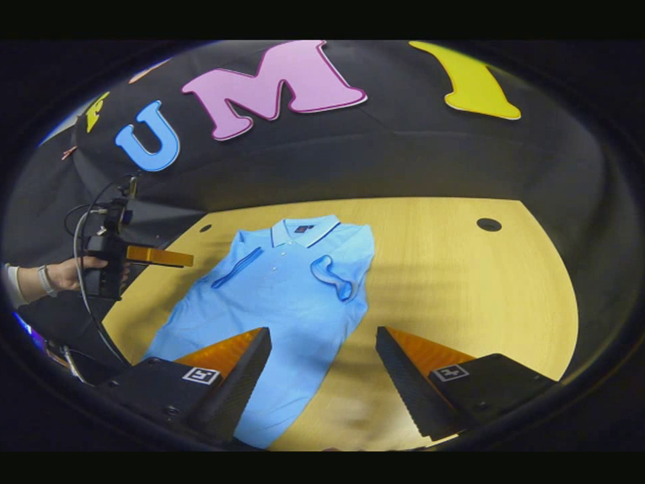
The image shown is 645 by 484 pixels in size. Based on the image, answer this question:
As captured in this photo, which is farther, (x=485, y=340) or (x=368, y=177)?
(x=368, y=177)

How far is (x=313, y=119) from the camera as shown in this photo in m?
0.40

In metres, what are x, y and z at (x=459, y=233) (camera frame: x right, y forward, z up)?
(0.289, 0.387, 0.022)

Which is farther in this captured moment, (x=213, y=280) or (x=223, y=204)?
(x=223, y=204)

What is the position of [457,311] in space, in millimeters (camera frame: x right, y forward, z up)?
(204, 260, -117)

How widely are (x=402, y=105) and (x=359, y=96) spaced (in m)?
0.09

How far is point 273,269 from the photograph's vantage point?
0.44m

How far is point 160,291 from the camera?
1.619 feet

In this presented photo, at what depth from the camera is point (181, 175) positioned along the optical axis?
1.928 ft

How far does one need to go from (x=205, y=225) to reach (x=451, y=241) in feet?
2.74

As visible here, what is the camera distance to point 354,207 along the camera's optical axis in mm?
581

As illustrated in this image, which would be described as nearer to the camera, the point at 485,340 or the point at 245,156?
the point at 485,340

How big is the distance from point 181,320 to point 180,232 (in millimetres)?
626

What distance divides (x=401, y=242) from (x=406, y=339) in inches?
12.94

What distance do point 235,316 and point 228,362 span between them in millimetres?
303

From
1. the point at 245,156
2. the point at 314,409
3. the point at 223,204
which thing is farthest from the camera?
the point at 223,204

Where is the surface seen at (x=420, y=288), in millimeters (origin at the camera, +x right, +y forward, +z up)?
(160, 317, -84)

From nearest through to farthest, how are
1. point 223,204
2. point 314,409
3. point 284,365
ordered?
point 314,409, point 284,365, point 223,204

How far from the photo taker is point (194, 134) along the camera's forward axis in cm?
43.7

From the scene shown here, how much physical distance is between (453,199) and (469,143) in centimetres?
19.0

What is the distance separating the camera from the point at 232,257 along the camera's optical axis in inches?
20.03

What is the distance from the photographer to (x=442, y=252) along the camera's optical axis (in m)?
0.36

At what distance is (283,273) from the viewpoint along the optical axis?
0.42m
